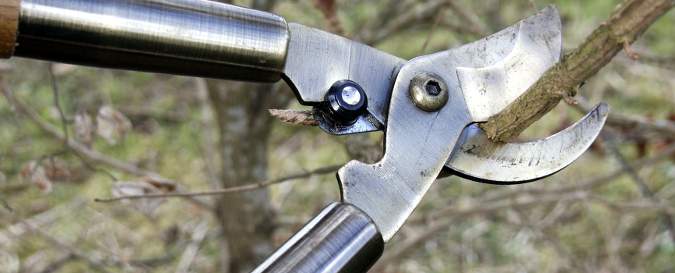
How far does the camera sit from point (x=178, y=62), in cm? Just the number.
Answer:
29.1
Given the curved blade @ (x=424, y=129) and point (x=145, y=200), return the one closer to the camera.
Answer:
curved blade @ (x=424, y=129)
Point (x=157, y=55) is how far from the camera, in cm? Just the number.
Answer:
28.8
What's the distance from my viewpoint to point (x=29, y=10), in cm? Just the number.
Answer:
27.0
